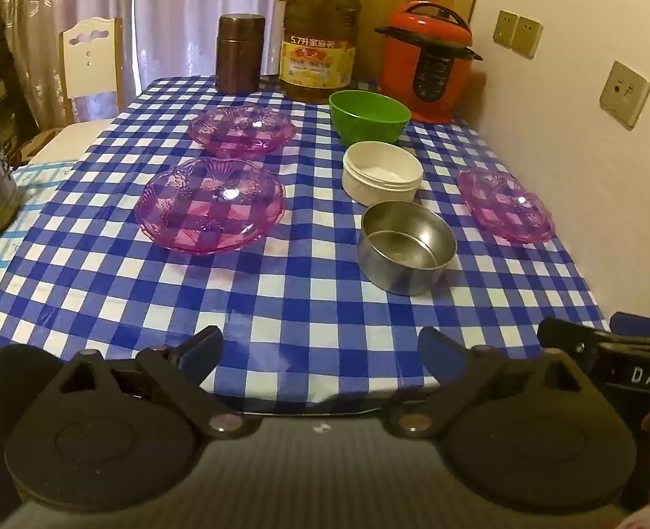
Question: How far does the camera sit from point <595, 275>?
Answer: about 15 inches

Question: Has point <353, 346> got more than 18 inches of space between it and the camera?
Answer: no

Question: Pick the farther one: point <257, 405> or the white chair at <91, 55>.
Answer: the white chair at <91, 55>

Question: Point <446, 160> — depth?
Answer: about 23 inches

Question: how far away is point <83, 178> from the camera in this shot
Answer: about 16 inches

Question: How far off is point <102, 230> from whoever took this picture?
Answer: about 14 inches

